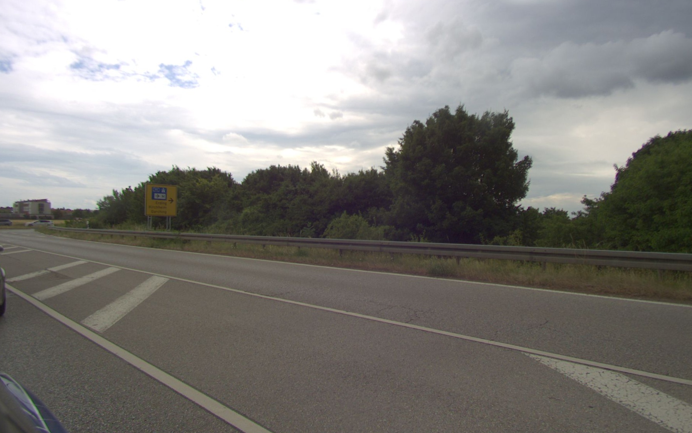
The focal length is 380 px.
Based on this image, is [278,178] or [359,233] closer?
[359,233]

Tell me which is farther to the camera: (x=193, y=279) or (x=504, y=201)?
(x=504, y=201)

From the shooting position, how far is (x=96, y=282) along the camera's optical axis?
912 centimetres

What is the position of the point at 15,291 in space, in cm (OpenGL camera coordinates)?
(-692, -153, -789)

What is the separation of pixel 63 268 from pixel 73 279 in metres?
2.91

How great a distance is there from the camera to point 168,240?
64.1ft

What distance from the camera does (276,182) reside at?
3511cm

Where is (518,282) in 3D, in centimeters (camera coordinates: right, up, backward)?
(361, -134, -817)

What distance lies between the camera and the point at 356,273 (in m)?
10.2

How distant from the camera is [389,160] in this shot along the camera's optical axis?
28.6 m

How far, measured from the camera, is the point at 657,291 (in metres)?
6.80

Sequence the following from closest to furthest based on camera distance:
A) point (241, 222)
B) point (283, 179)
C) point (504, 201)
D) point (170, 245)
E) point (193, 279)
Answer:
point (193, 279) < point (170, 245) < point (504, 201) < point (241, 222) < point (283, 179)

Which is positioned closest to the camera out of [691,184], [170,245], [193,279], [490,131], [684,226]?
[193,279]

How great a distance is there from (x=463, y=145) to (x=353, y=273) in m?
12.4

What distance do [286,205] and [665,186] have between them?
22916mm

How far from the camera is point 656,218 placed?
36.3 feet

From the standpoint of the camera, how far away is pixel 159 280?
909 centimetres

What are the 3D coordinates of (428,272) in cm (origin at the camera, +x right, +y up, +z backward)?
(202, -133, -950)

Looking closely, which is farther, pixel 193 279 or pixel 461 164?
pixel 461 164

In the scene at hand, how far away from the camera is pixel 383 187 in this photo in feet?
85.5

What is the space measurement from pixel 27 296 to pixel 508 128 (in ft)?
70.6

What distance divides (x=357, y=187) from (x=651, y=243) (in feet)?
58.8

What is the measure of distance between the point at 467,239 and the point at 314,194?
1113 cm
